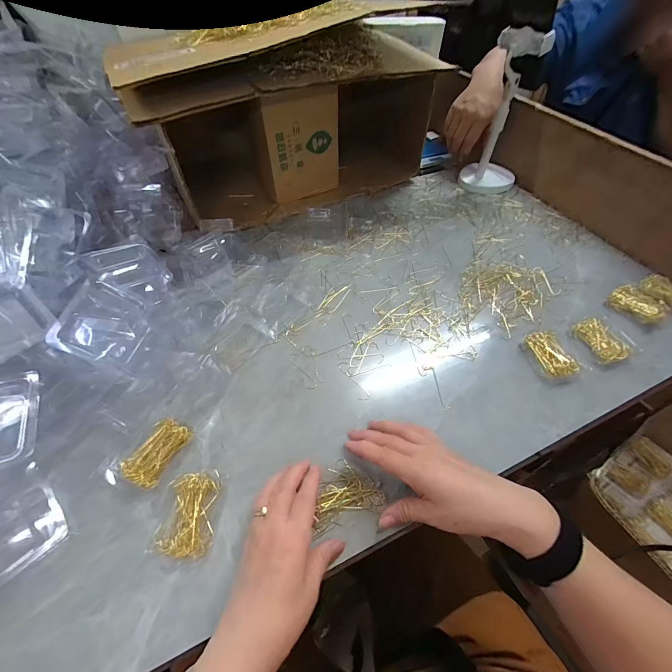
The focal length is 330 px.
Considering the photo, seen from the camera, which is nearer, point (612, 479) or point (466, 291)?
point (466, 291)

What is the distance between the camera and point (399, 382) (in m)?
0.436

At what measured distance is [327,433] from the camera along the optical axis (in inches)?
15.53

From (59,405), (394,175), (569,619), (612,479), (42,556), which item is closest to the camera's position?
(569,619)

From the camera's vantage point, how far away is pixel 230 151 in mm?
760

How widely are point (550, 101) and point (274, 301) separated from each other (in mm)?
1134

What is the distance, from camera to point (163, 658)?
10.87 inches

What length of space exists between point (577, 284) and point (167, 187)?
0.724 meters

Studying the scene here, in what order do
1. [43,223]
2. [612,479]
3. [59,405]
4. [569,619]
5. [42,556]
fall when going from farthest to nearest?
[612,479] → [43,223] → [59,405] → [42,556] → [569,619]

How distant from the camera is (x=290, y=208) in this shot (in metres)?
0.716

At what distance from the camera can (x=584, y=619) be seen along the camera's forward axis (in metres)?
0.280

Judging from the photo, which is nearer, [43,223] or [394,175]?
[43,223]

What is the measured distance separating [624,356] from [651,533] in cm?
35.0

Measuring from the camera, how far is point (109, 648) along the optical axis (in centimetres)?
27.7

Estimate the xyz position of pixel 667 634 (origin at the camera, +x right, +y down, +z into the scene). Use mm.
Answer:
(247, 223, 247)

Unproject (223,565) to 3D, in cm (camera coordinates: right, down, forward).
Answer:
(-10.6, 21.6, 31.3)

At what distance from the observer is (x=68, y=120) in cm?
47.3

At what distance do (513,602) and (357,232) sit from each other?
0.629 m

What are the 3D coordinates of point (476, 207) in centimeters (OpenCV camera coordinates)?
(30.1, -27.6, 71.3)

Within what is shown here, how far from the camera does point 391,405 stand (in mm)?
415

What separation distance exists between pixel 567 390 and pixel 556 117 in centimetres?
57.2

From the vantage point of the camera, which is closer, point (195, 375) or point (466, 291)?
point (195, 375)

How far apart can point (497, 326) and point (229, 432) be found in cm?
40.7
